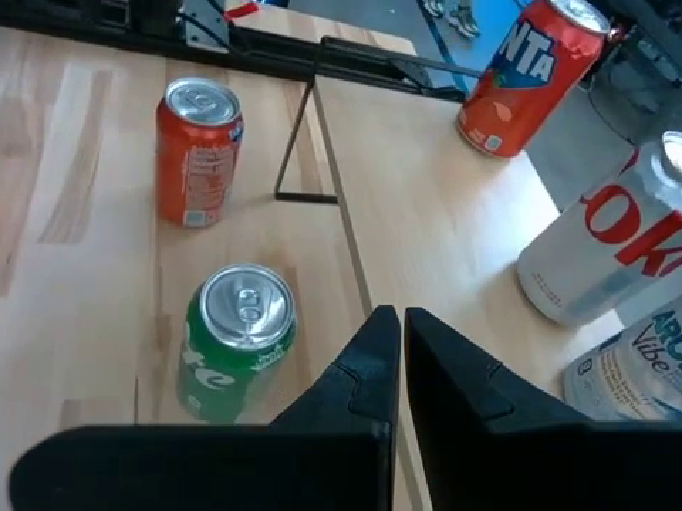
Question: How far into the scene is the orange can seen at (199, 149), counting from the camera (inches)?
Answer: roughly 13.8 inches

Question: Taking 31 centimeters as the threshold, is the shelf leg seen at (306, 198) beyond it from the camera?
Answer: yes

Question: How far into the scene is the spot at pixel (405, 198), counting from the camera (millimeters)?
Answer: roughly 325 millimeters

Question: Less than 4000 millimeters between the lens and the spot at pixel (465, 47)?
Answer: yes

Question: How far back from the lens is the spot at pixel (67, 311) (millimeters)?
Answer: roughly 352 millimeters

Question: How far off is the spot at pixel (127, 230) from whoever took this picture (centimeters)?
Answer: roughly 40.8 centimeters

